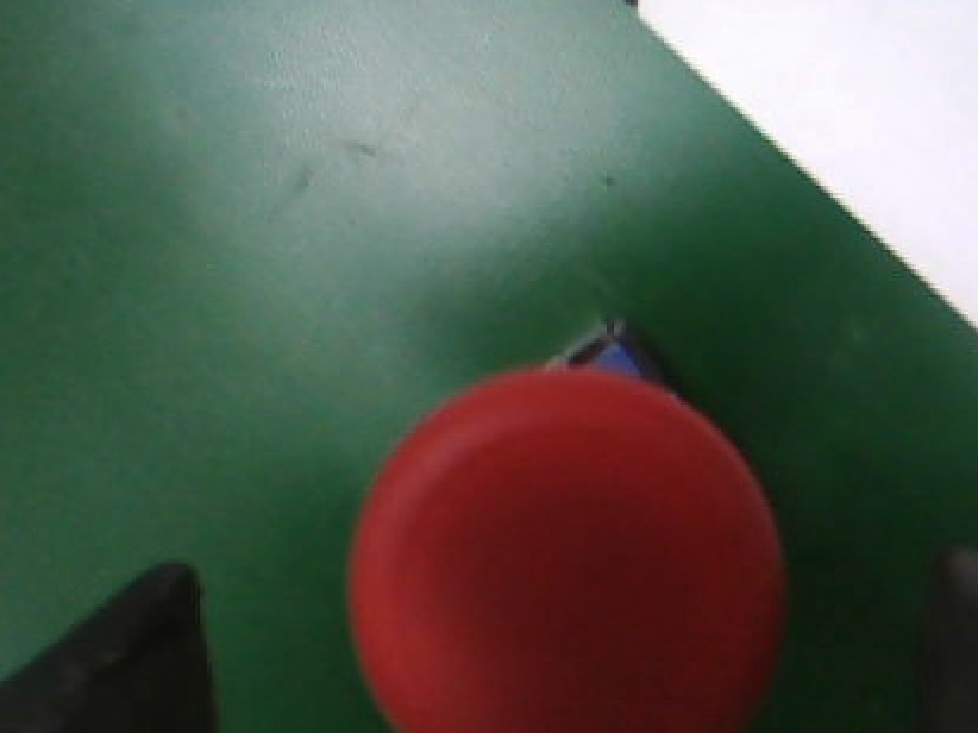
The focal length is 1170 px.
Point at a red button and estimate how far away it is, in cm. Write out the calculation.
Position in the image: (572, 572)
Edge pixels: (350, 593), (784, 593)
Apparent size = 784 - 350 = 434 px
Real size ≈ 4.5 cm
Distance = focal length × real size / apparent size = 1170 × 4.5 / 434 = 12.1 cm
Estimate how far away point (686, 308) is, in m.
0.172
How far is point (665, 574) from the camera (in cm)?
11.7
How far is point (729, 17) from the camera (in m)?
0.235
